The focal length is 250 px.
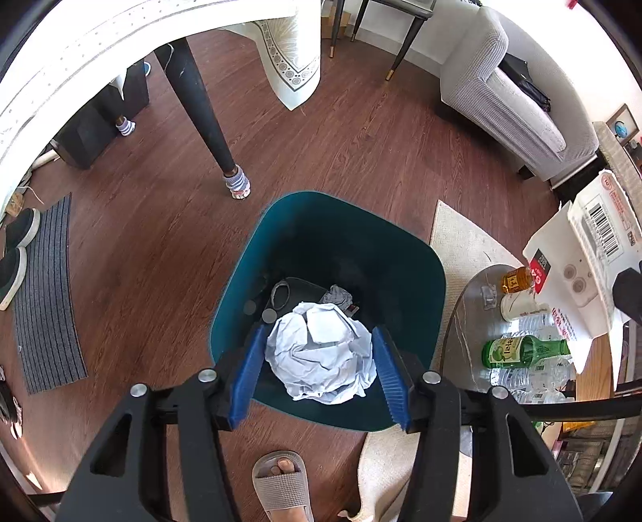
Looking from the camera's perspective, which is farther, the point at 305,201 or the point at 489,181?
the point at 489,181

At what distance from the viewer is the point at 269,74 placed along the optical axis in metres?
0.253

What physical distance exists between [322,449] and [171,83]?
0.699m

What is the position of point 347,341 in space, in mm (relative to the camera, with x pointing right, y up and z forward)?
(13, -35, 108)

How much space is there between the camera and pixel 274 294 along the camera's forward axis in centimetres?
48.9

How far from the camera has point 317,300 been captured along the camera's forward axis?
0.507 m

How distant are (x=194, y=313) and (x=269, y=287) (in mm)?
174

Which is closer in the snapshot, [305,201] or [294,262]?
[305,201]

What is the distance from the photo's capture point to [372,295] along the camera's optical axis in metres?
0.443

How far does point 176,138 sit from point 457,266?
0.902 m

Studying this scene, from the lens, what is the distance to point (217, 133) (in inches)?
13.86

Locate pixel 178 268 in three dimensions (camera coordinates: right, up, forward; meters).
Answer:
(-0.308, -0.006, 0.479)

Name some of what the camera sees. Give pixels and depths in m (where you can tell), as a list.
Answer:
- rug (461,240): 0.650 m
- crumpled white paper ball (321,357): 0.102 m
- armchair (502,100)
- low round table (474,321): 0.429 m
- black table leg (200,104): 0.276 m
- teal bin (257,249)

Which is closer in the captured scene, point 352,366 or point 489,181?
point 352,366

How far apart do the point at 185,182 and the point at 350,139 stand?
494 millimetres

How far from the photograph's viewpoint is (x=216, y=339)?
0.699ft

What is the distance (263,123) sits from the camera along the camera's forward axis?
64.4cm

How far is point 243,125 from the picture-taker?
630 mm
